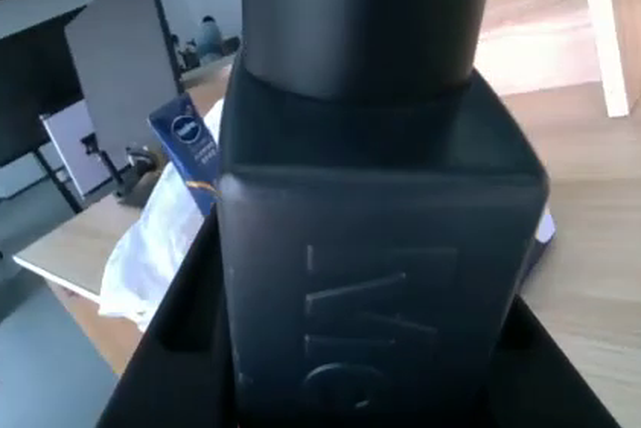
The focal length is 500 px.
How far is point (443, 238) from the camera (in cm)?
5.7
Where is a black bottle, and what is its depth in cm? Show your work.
Location: (384, 185)
Opposite edges: (220, 191), (547, 191)
Size in the image = 547 - 220 = 327 px
Real size ≈ 3.6 cm
Distance = focal length × real size / size in the image = 500 × 3.6 / 327 = 5.5 cm
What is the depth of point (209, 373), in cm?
7.7
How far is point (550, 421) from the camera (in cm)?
7.1
